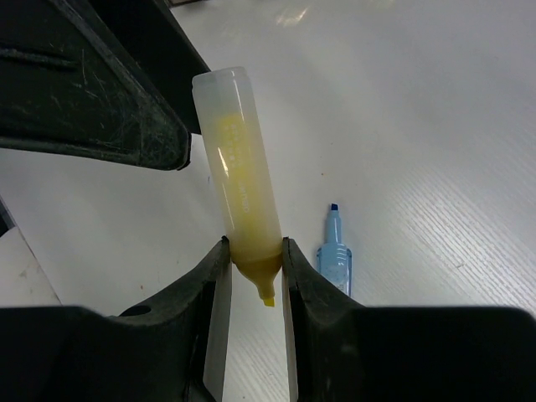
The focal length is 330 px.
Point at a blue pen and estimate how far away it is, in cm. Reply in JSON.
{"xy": [333, 255], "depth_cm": 25.0}
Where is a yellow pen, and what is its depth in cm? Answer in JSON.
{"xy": [224, 100], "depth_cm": 13.8}
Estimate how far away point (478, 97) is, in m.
0.257
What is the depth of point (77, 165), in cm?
32.6
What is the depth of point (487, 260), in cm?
23.8
